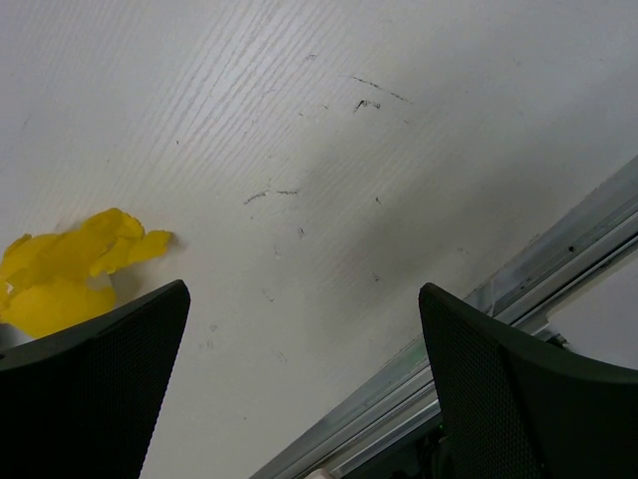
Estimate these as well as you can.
Operator: distance camera point <356, 387>
Robot: 0.276m
Operator: distance camera point <126, 207>
Robot: 0.257m
Operator: distance camera point <538, 360>
Robot: 0.077m
Operator: distance camera point <529, 177>
Robot: 0.214m
Operator: distance camera point <279, 259>
Robot: 0.253m
